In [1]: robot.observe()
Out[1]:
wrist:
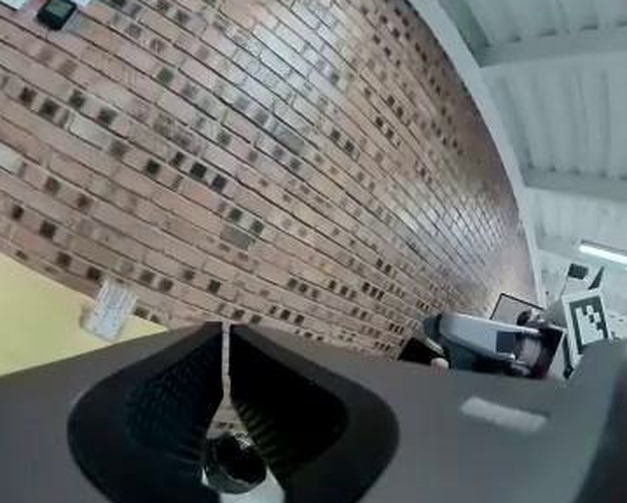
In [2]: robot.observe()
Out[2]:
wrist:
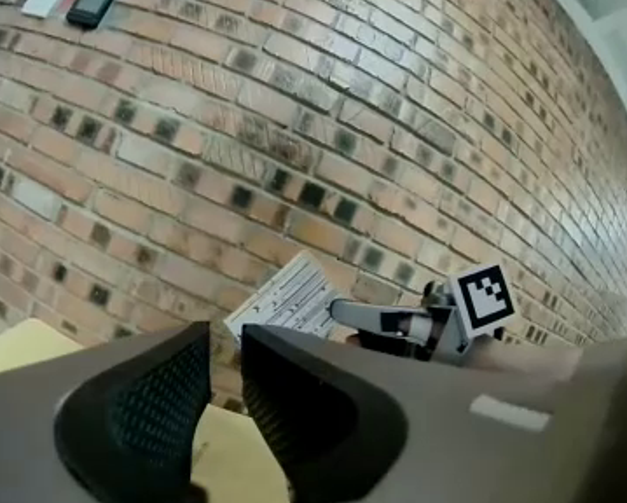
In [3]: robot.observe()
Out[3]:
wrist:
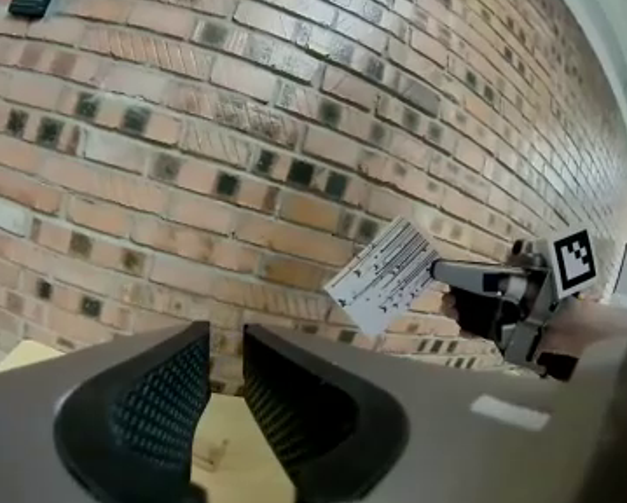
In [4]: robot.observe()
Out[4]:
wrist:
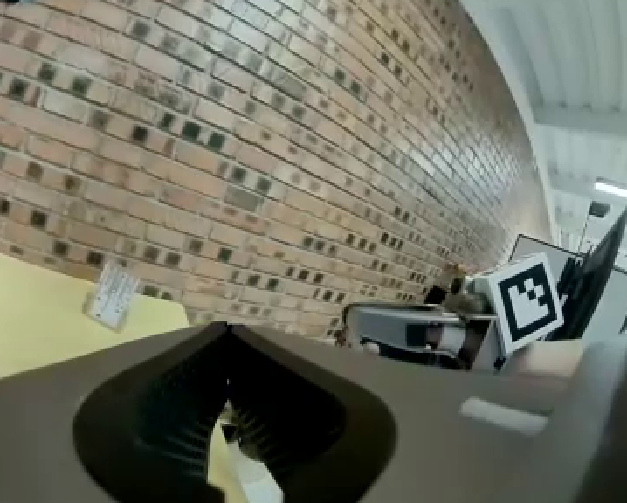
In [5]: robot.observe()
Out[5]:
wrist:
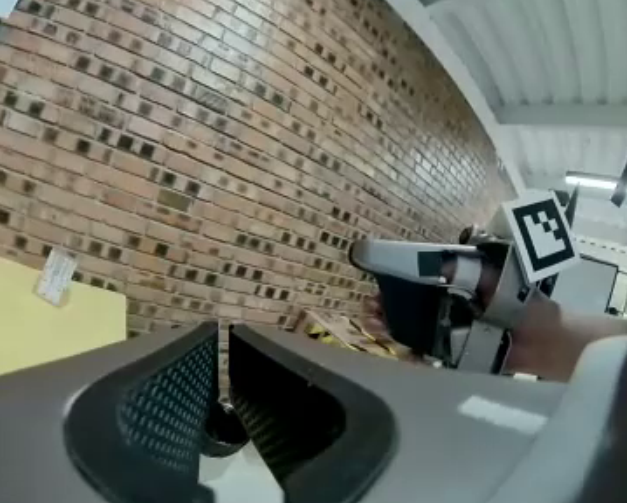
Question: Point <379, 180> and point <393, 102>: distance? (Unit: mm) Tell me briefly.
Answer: roughly 422 mm

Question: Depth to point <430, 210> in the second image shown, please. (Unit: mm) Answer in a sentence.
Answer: The depth is 596 mm.

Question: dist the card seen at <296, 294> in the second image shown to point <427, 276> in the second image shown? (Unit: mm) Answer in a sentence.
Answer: My estimate is 410 mm.

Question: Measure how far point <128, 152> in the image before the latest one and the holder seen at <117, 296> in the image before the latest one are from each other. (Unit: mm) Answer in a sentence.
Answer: I'd say 355 mm.

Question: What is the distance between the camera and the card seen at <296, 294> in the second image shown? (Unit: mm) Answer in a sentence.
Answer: Its depth is about 329 mm.

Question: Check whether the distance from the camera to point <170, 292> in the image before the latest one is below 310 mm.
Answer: No

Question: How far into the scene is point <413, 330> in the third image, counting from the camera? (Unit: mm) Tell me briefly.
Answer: Looks like 708 mm.

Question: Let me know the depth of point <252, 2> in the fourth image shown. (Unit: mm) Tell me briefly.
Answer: Around 513 mm.

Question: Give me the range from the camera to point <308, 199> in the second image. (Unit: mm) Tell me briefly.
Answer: 502 mm.

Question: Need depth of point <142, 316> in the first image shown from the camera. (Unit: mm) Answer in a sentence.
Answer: Its depth is about 715 mm.

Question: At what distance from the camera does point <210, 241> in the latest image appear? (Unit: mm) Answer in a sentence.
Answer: Point <210, 241> in the latest image sits about 896 mm away.

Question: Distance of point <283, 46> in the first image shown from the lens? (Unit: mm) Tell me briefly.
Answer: Estimated at 702 mm.

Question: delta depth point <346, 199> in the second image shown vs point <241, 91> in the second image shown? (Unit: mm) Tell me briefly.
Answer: About 110 mm further away.

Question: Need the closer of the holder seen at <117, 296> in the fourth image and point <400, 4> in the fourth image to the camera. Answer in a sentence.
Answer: Pretty sure it's the holder seen at <117, 296> in the fourth image.

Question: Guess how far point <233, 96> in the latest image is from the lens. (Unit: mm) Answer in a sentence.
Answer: I'd say 775 mm.

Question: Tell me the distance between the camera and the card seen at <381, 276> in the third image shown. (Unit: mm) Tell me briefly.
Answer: Maybe 341 mm.

